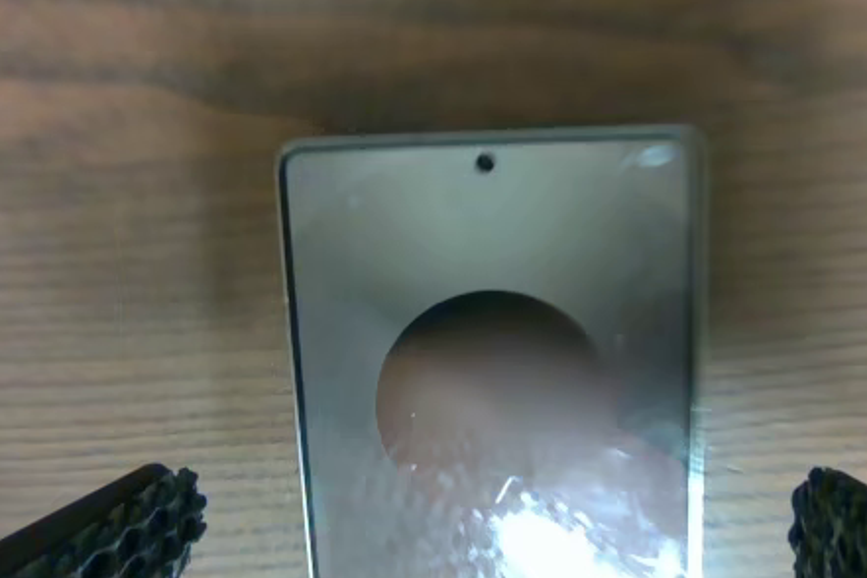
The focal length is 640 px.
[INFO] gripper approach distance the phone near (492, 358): 0.03 metres
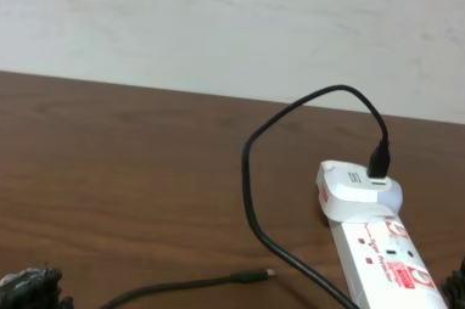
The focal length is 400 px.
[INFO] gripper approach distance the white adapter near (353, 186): 0.24 metres
